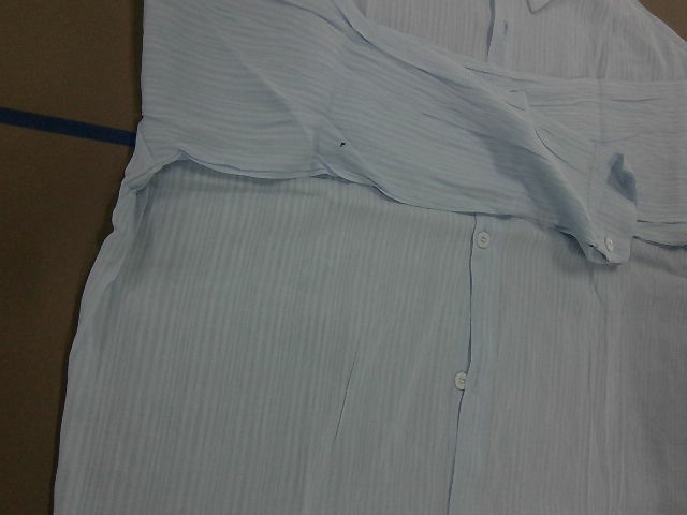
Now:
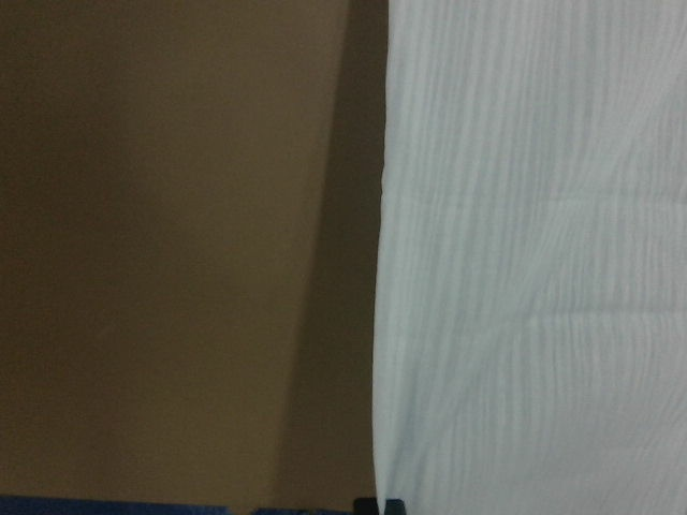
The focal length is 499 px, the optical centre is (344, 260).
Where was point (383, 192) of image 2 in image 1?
out of view
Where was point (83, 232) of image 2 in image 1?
out of view
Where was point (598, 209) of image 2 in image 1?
out of view
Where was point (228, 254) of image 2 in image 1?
out of view
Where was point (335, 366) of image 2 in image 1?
out of view
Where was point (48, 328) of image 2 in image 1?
out of view
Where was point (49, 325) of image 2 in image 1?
out of view
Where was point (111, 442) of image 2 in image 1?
out of view
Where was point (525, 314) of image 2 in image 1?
out of view
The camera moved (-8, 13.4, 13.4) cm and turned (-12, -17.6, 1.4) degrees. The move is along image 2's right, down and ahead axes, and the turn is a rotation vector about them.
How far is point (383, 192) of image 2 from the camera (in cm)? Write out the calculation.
Match in image 1: out of view, so can't triangulate
Estimated depth: about 20.3 cm
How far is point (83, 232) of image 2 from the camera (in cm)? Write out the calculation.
Match in image 1: out of view, so can't triangulate
Estimated depth: about 20.0 cm
